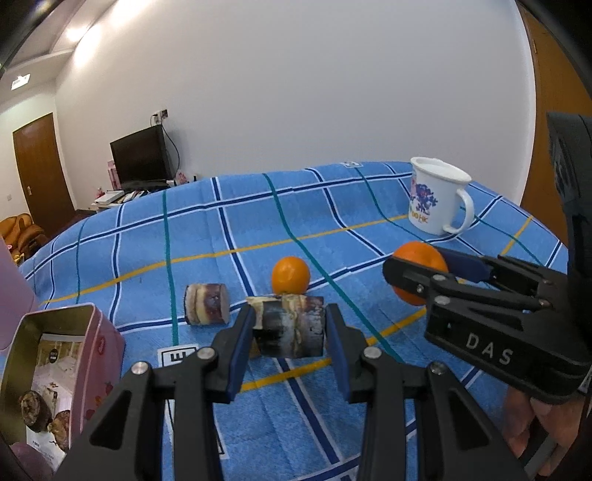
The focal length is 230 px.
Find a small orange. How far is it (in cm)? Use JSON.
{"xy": [291, 274], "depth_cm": 19.4}
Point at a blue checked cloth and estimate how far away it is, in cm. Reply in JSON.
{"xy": [295, 428], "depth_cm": 10.9}
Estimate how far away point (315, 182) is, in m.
0.321
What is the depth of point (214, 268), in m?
0.235
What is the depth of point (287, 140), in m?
1.190
